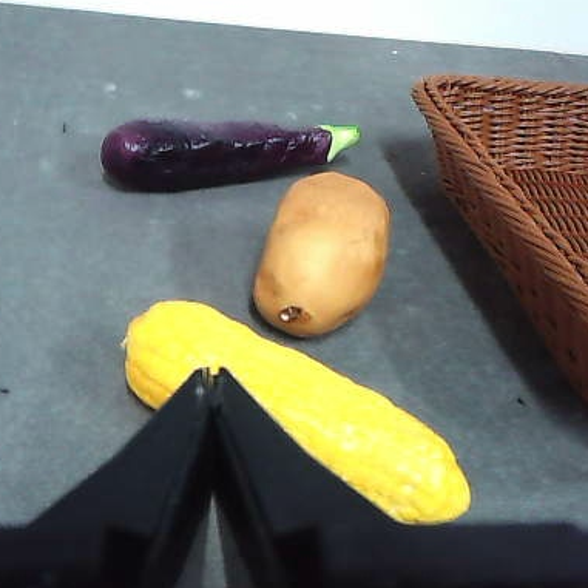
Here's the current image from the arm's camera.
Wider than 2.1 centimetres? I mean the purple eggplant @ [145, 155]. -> Yes.
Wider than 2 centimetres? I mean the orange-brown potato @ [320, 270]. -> Yes.
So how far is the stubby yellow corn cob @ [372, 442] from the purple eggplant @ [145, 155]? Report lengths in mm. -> Roughly 222 millimetres in a straight line.
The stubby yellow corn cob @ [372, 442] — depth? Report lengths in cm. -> 22.8 centimetres or so.
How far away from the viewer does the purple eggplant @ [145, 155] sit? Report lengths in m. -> 0.395 metres, roughly.
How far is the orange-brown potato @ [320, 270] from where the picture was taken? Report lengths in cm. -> About 29.3 centimetres.
